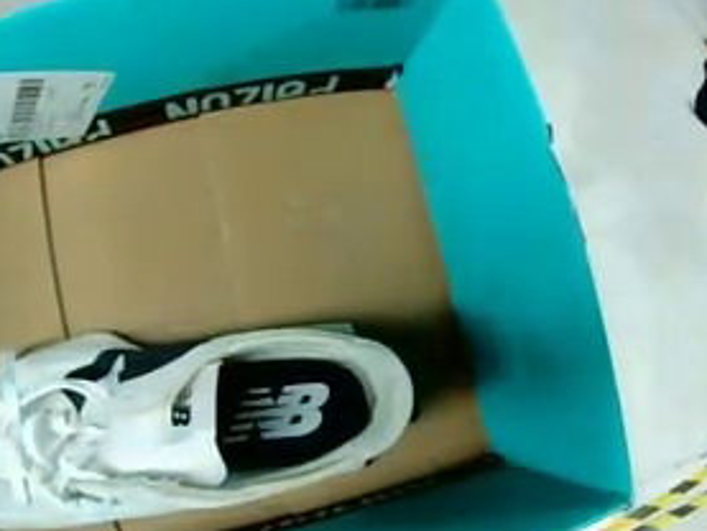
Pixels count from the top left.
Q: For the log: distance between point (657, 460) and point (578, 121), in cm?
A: It comes to 96.7 cm.
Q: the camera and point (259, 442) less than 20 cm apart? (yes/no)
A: No
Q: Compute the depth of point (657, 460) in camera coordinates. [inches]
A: 48.8 in or so.
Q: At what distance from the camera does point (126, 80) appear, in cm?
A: 28.3 cm.
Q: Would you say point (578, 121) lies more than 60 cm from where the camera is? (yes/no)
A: Yes
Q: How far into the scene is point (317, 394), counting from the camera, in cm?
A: That's 28.3 cm.
